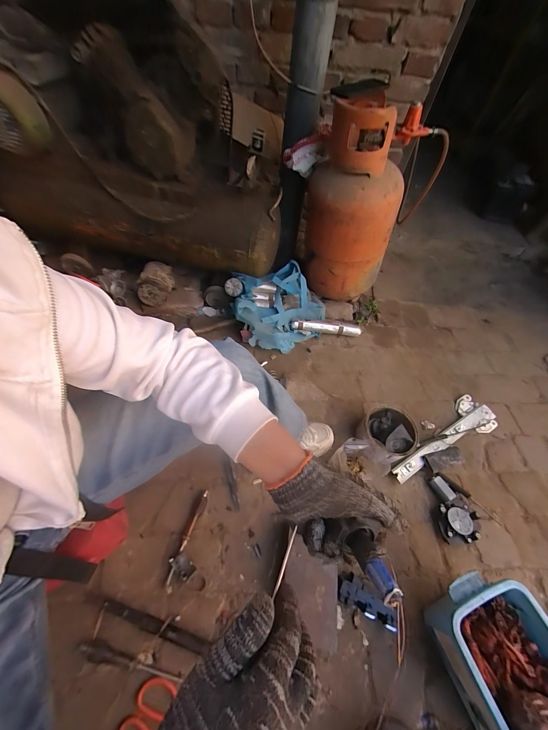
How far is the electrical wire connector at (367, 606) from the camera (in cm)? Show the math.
Opposite edges: (337, 581), (397, 626)
True span ≈ 16.7 cm
Span in pixels = √((397 − 337)² + (626 − 581)²) = 75 px
Focal length ≈ 280 px
Distance from the camera = focal length × true span ÷ span in pixels = 280 × 16.7 ÷ 75 = 62.3 cm
